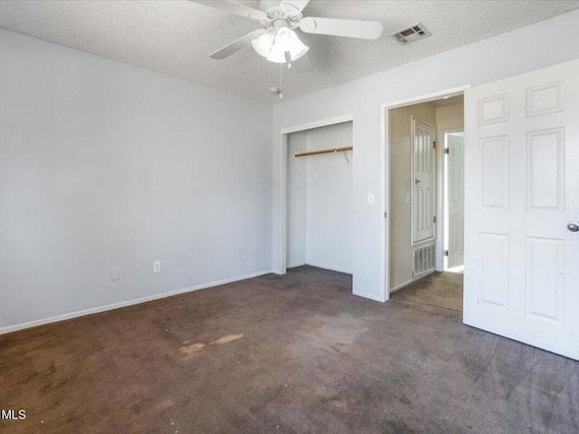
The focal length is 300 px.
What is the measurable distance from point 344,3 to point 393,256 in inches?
105

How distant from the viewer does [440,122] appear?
4653mm

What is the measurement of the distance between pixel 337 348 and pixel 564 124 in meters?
2.33

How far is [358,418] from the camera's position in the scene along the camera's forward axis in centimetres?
163

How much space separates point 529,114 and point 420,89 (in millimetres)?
997

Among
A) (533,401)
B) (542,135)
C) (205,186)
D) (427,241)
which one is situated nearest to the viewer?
(533,401)

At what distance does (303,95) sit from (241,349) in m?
3.32

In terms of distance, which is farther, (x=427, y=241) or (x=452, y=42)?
(x=427, y=241)

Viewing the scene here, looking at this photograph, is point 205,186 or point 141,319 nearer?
point 141,319

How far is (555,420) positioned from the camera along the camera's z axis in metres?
1.65

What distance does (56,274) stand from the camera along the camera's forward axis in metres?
2.74

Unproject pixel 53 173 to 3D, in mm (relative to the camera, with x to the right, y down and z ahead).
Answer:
(-2183, -405, 2705)

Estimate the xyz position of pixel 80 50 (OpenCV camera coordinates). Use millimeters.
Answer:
(-2006, -1603, 2823)

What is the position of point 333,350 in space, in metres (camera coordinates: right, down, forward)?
(0.33, 1.03, 2.35)

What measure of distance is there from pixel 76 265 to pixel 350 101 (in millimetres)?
3448

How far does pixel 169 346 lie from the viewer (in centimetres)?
237

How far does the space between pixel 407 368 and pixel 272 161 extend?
11.0 ft

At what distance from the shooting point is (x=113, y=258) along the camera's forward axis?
10.1 ft

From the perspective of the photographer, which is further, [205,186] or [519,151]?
[205,186]

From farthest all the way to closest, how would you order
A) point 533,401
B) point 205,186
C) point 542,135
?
point 205,186, point 542,135, point 533,401

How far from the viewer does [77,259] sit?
9.37 ft

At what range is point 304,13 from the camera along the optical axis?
2.29m

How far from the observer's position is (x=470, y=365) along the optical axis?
7.08ft
